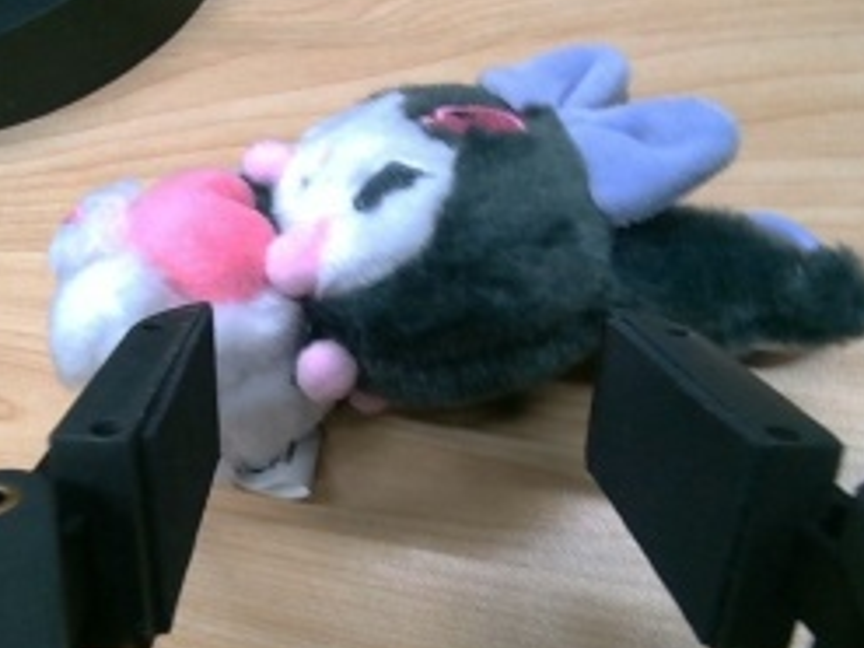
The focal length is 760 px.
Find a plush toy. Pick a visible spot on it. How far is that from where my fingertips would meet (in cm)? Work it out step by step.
Where the fingertips would meet: at (401, 380), depth ≈ 11.2 cm
Plush toy: at (418, 253), depth ≈ 11.8 cm
Ahead = object depth - fingertip depth = 11.8 - 11.2 = 0.6 cm
Right of the fingertips ≈ 0.3 cm
Down from the fingertips ≈ -1.9 cm
Straight-line distance = √(ahead² + right² + down²) = √(0.6² + 0.3² + (-1.9)²) = 2.0 cm
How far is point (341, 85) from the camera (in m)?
0.222
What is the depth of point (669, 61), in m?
0.196
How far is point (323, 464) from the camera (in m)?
0.152
